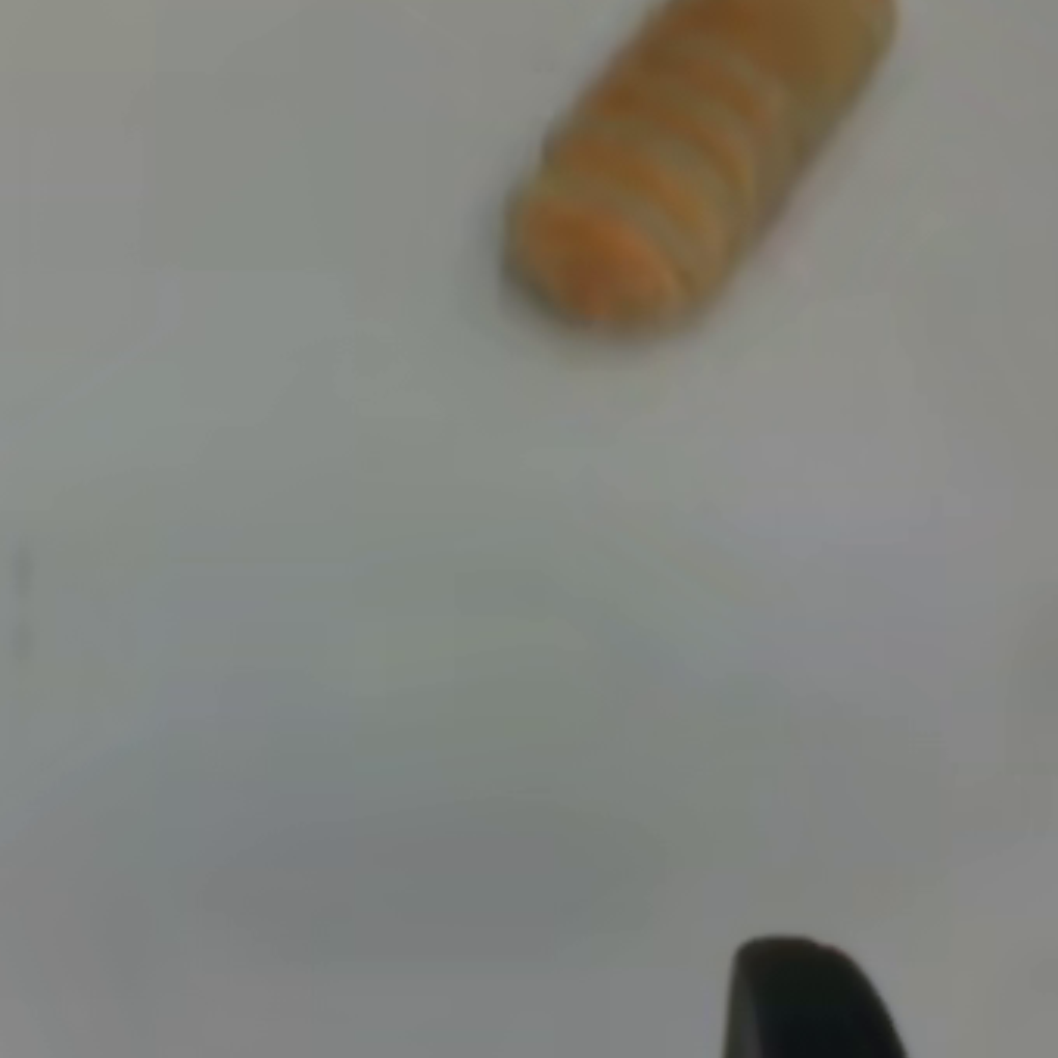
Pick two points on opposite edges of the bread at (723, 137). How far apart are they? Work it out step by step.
Actual span ≈ 6.3 cm
Edges: (614, 55), (791, 188)
Apparent span = √((791 − 614)² + (188 − 55)²) = 221 px
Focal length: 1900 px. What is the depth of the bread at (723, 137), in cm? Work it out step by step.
Depth = focal length × actual span ÷ apparent span = 1900 × 6.3 ÷ 221 = 54.2 cm
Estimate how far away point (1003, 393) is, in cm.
53.0
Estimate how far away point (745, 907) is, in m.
0.463
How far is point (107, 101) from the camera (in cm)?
59.4
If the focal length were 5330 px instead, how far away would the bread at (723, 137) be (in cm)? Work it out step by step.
Depth = focal length × actual span ÷ apparent span = 5330 × 6.3 ÷ 221 = 151.9 cm
